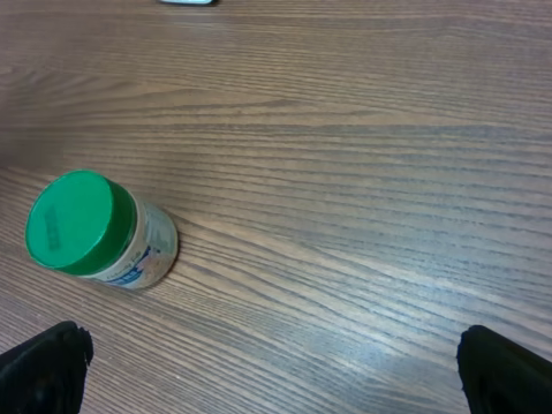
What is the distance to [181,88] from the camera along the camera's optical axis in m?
0.368

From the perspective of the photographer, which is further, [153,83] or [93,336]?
[153,83]

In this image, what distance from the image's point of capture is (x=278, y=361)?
0.825 ft

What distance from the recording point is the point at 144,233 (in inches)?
9.80

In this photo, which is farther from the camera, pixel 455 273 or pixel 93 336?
pixel 93 336

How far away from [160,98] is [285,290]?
23.0 centimetres

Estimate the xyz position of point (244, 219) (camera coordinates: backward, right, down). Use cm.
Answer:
(-29.7, -2.4, 1.0)

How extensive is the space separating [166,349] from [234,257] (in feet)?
0.273

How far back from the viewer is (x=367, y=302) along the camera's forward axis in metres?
0.249

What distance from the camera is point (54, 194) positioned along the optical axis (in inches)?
9.67

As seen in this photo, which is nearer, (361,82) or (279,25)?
(361,82)

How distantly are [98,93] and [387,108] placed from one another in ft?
0.982

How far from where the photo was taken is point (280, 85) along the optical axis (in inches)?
13.20

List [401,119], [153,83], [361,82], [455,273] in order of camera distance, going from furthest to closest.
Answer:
[153,83] > [361,82] > [401,119] > [455,273]

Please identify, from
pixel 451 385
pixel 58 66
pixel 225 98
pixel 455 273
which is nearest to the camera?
pixel 451 385

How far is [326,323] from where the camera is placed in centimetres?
25.2

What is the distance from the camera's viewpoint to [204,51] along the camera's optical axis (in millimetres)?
378

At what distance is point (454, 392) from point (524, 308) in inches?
2.61

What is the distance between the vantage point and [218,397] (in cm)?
25.4

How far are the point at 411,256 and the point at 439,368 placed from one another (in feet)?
0.231

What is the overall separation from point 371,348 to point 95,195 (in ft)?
0.658

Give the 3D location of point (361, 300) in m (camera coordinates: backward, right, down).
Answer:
(-0.251, 0.058, 0.063)

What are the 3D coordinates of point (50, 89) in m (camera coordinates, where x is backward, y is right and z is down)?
(-0.424, -0.256, -0.133)
